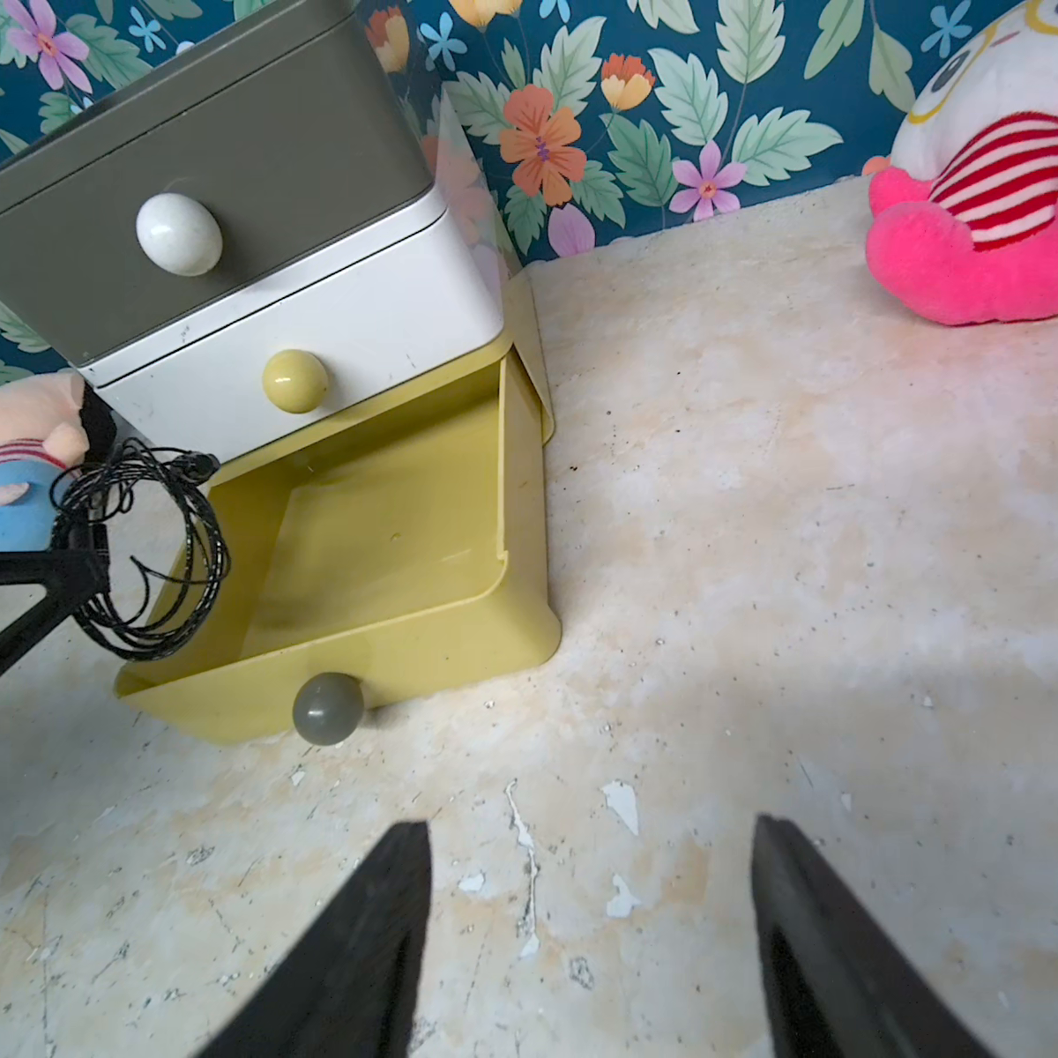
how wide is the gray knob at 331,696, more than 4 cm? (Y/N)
N
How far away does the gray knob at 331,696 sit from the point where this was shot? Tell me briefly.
Close to 25.3 cm.
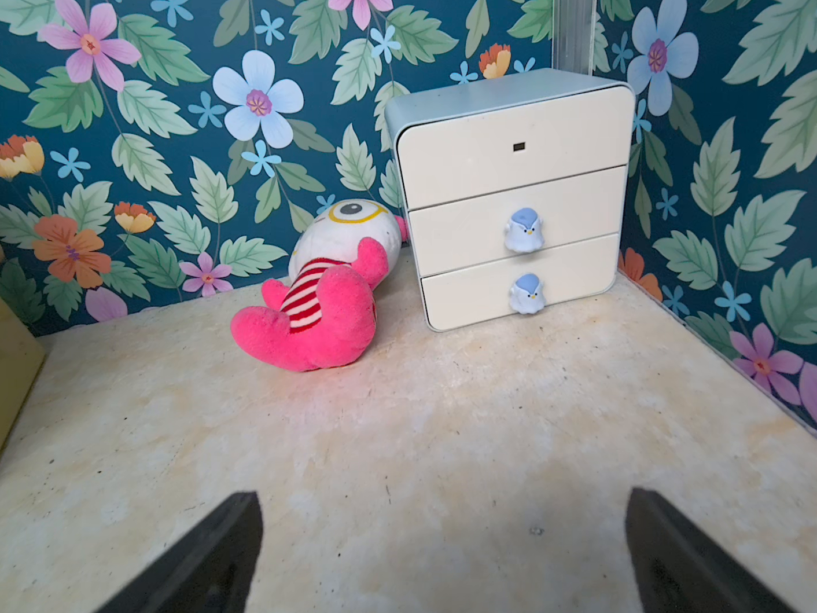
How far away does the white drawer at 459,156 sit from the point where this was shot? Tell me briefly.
Close to 27.8 cm.
